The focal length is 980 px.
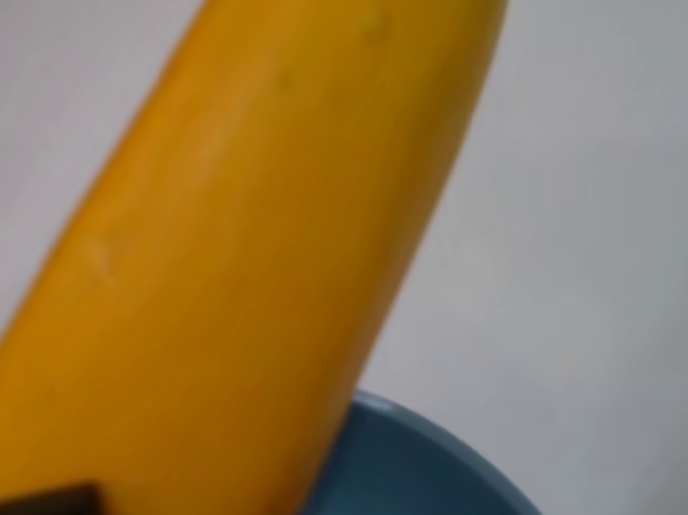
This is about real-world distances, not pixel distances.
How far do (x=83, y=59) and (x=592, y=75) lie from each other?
0.943 feet

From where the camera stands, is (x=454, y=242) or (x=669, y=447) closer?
(x=669, y=447)

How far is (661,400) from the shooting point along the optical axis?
0.996 ft

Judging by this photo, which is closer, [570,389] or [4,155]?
[570,389]

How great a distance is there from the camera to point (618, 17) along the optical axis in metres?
0.414

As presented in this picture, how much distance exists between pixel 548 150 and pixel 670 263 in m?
0.074

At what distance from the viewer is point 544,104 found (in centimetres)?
39.8

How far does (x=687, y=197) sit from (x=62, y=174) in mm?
293

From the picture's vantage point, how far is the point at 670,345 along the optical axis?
0.314 meters

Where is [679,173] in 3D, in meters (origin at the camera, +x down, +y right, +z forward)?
(-0.031, 0.121, 0.353)

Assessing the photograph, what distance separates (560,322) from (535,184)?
0.064m

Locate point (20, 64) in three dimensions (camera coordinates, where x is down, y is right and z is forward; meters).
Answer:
(-0.109, -0.182, 0.564)

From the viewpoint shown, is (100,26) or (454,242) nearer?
(454,242)

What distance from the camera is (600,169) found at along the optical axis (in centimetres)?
36.7

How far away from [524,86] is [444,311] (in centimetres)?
11.3

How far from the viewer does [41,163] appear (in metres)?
0.496

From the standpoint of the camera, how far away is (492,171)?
38.6 centimetres

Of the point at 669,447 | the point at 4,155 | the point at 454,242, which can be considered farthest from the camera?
the point at 4,155

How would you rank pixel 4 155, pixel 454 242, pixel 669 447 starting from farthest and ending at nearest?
pixel 4 155, pixel 454 242, pixel 669 447

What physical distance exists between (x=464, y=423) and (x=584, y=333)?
5.0 centimetres

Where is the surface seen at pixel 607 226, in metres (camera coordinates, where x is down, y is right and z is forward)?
(-0.011, 0.094, 0.350)

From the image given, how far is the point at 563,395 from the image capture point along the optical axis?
0.316m

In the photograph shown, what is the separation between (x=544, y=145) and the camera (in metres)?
0.384
